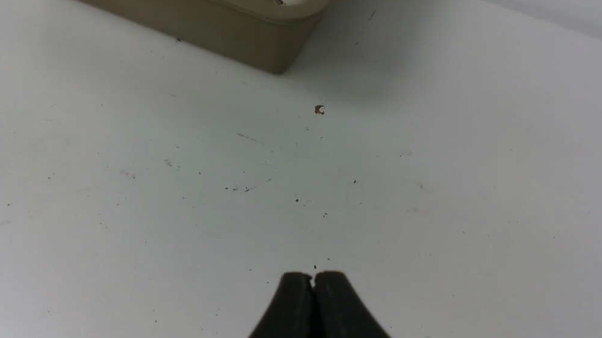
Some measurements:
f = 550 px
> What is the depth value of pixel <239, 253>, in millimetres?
364
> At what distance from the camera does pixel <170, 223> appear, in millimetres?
371
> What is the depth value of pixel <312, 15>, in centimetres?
36.9
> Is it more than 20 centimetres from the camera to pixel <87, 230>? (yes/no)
Yes.
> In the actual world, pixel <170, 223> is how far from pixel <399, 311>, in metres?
0.162
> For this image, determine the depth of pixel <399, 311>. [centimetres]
35.1
